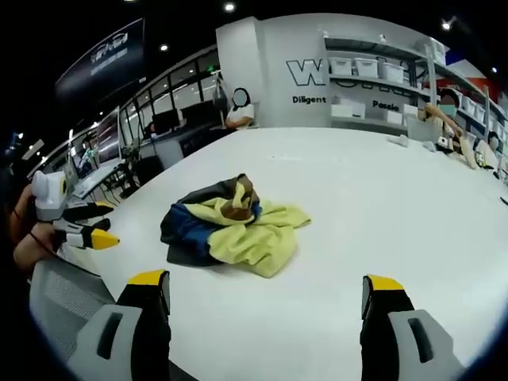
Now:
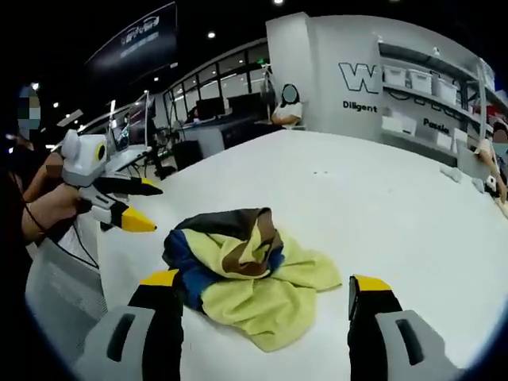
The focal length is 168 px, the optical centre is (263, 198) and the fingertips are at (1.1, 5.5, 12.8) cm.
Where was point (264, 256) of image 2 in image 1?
[248, 205]
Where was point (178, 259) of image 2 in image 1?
[181, 224]
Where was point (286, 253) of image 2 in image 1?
[263, 206]
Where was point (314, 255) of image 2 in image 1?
[284, 204]
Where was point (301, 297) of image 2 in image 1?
[282, 230]
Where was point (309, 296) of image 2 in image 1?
[288, 230]
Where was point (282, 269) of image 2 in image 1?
[263, 217]
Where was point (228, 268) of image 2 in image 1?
[225, 213]
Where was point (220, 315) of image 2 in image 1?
[226, 252]
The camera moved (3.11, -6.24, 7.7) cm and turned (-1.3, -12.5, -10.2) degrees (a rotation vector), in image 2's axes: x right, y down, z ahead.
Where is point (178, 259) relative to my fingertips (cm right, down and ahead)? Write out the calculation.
In image 1: (181, 224)
Lens distortion: too large to triangulate
Depth by eye ≈ 19.1 cm
Right of the camera ≈ -11.3 cm
Down from the camera ≈ 8.0 cm
From the fingertips = (right, down, depth) − fingertips = (-11.3, 8.0, 19.1) − (1.1, 5.5, 12.8) = (-12.4, 2.5, 6.3) cm
Between the fingers? no
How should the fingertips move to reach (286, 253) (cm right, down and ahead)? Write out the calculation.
In image 1: (263, 206)
Lens distortion: too large to triangulate
Depth by eye ≈ 21.8 cm
Right of the camera ≈ 3.2 cm
Down from the camera ≈ 7.5 cm
From the fingertips = (right, down, depth) − fingertips = (3.2, 7.5, 21.8) − (1.1, 5.5, 12.8) = (2.1, 2.0, 9.0) cm
Between the fingers? no
